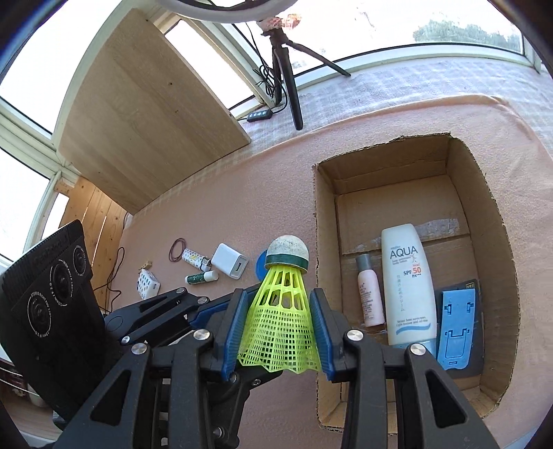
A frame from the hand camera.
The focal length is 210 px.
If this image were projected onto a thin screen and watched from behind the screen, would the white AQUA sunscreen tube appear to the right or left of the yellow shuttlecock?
left
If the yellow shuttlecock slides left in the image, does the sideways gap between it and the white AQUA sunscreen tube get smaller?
no
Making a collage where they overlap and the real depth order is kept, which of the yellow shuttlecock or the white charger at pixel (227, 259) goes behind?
the white charger
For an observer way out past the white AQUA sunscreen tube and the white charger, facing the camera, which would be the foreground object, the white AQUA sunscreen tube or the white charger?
the white charger
